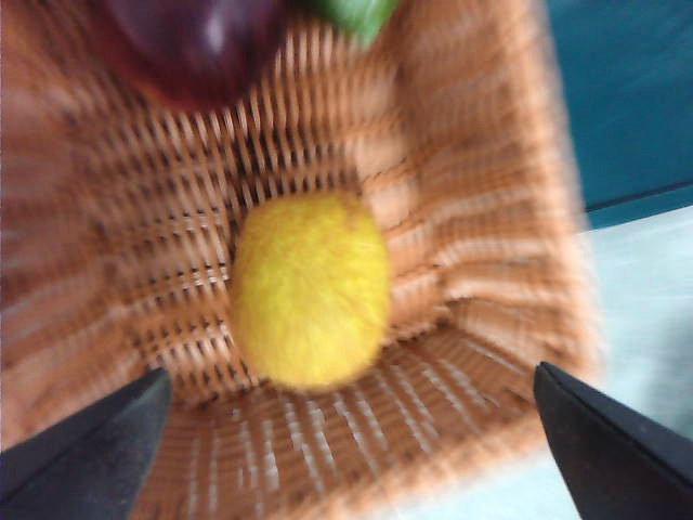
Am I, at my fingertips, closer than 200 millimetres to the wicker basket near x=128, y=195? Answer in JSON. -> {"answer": true}
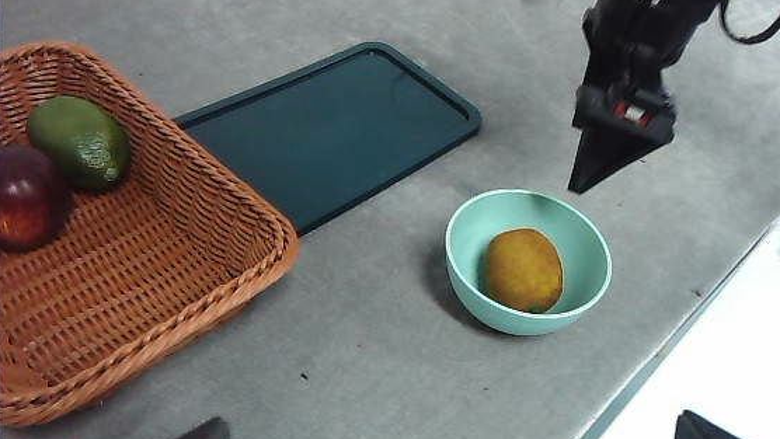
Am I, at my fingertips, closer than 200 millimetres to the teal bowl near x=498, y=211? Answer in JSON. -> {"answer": false}
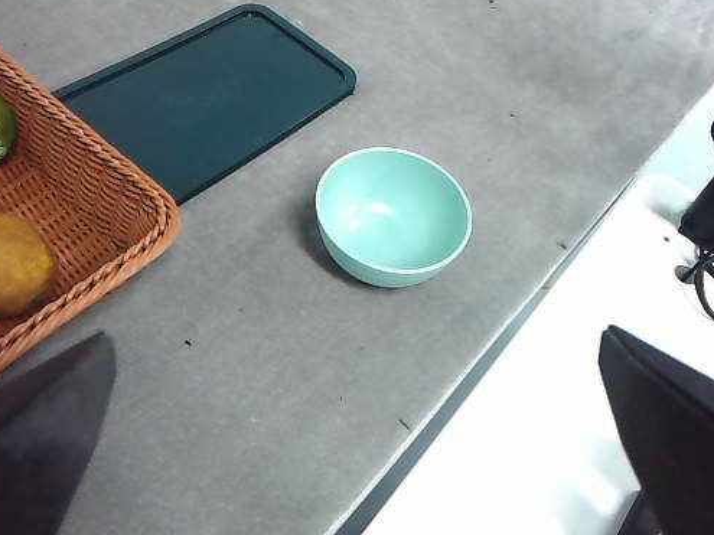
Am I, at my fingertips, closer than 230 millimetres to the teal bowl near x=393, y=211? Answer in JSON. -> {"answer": false}
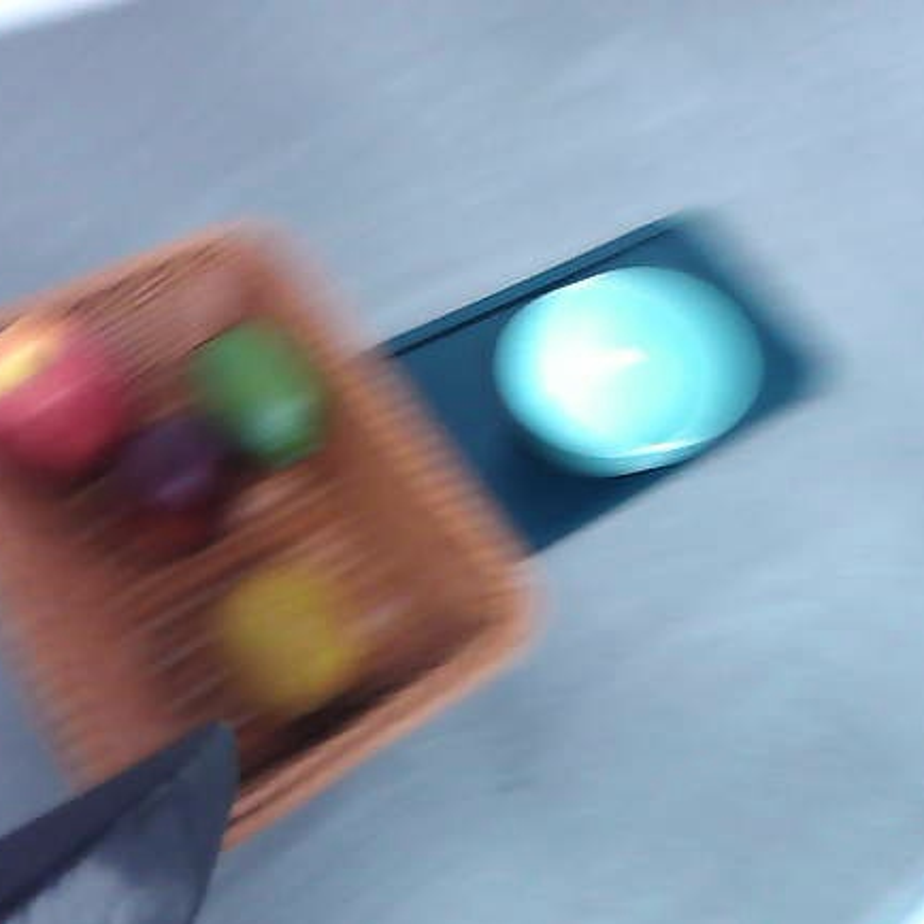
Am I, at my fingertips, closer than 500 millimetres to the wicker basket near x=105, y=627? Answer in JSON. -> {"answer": true}
